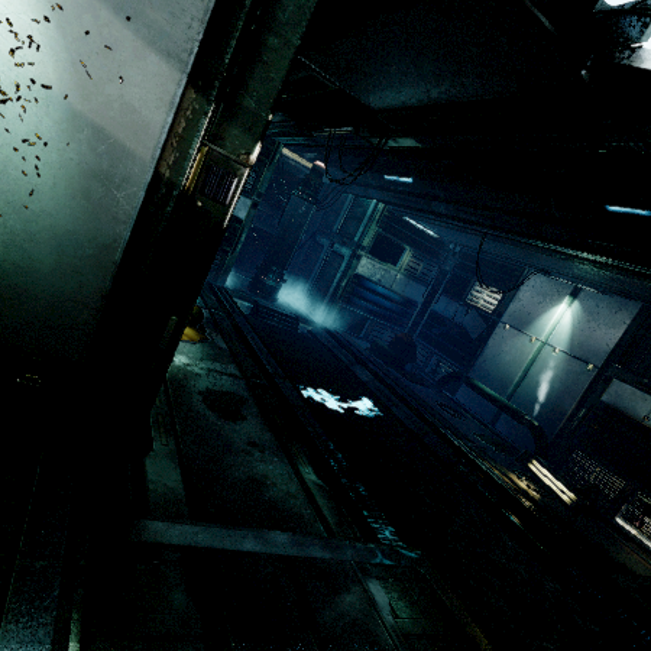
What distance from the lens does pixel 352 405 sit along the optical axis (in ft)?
36.2

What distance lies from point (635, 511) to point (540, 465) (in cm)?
200

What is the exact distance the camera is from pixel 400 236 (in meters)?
15.8

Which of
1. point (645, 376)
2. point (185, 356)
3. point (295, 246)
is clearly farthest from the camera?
point (295, 246)

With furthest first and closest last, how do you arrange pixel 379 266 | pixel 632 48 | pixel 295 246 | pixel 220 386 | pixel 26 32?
pixel 295 246, pixel 379 266, pixel 220 386, pixel 632 48, pixel 26 32

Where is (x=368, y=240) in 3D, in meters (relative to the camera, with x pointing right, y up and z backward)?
(1.36, 2.68, -15.32)

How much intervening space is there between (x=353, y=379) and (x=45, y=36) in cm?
1082

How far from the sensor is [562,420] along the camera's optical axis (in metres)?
11.4

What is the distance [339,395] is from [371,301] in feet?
17.9

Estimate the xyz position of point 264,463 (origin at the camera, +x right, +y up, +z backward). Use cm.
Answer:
(-71, -159, -515)

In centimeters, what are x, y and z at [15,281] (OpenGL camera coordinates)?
(-166, 23, -244)

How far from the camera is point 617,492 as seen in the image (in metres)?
9.88

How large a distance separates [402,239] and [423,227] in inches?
29.7

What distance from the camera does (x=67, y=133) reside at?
233 centimetres

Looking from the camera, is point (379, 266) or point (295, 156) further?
point (295, 156)

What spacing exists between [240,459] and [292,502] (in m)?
0.77

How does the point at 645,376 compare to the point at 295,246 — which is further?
the point at 295,246

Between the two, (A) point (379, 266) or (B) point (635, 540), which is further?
(A) point (379, 266)

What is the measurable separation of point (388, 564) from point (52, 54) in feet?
14.7

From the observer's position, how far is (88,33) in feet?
7.07

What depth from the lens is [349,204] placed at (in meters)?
16.8

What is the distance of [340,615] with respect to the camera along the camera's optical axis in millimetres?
3324

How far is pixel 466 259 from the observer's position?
53.3 ft
